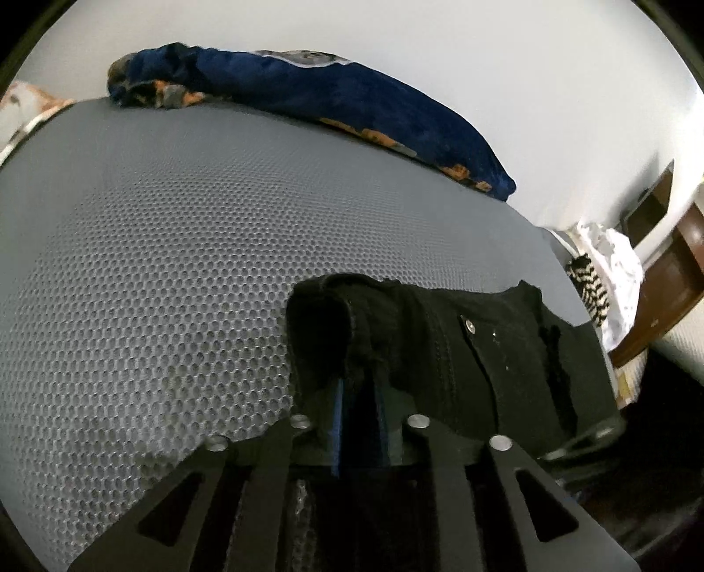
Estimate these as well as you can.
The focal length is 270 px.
Find the distance between the grey honeycomb mattress @ column 154, row 263 and the camera.
a. 20.5 cm
b. 12.2 cm
=> b.
what is distance of the point at column 529, row 185 to the camera
a. 39.9 cm
b. 107.9 cm
c. 24.3 cm
d. 65.6 cm
=> d.
quick check: the black pants @ column 462, row 352 or the dark blue blanket @ column 330, row 101 closer to cam?
a. the dark blue blanket
b. the black pants
=> b.
camera distance: the point at column 278, row 412 less than the point at column 507, row 449?
a. No
b. Yes
=> a.
How much distance separates the camera from the point at column 203, row 203?
a. 28.5 cm
b. 87.4 cm
c. 16.3 cm
d. 49.9 cm
=> c.
Which is nearest the camera out of the point at column 248, row 351 and the point at column 348, row 156?
a. the point at column 348, row 156
b. the point at column 248, row 351
=> b.
